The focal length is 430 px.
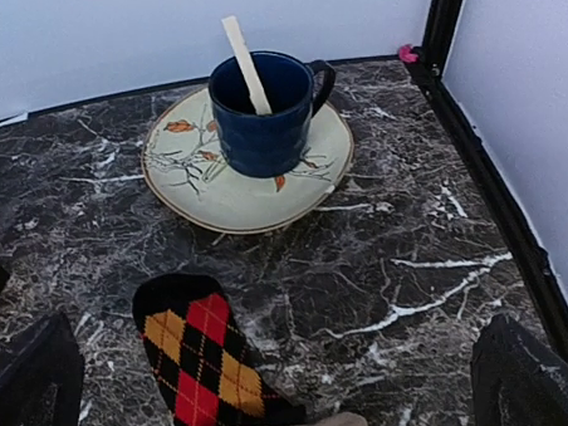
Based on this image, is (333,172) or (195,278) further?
(333,172)

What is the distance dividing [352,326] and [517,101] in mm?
310

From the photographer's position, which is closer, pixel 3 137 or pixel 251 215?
pixel 251 215

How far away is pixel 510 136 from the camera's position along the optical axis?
44.7cm

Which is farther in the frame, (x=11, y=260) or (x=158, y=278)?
(x=11, y=260)

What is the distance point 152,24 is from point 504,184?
44.9cm

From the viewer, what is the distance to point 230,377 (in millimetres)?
299

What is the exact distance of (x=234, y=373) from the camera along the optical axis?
30.1 centimetres

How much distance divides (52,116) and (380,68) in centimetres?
41.9

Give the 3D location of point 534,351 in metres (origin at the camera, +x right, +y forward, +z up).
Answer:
(0.043, 0.062, -0.024)

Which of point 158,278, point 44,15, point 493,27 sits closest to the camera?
point 158,278

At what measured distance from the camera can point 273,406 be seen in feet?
0.950

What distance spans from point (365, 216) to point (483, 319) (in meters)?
0.141

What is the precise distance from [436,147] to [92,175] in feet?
1.201

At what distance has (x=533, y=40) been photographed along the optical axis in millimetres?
374

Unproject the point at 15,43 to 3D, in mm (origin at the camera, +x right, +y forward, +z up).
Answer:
(-317, 413, 198)

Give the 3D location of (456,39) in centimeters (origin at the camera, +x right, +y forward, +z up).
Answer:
(23.7, 52.1, 23.3)

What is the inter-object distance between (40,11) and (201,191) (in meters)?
0.283

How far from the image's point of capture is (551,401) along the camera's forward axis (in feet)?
0.176

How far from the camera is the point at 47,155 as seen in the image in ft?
1.436

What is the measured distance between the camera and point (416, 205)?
396 millimetres

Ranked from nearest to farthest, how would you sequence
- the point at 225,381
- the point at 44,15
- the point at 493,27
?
the point at 225,381
the point at 44,15
the point at 493,27

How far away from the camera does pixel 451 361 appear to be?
0.310m
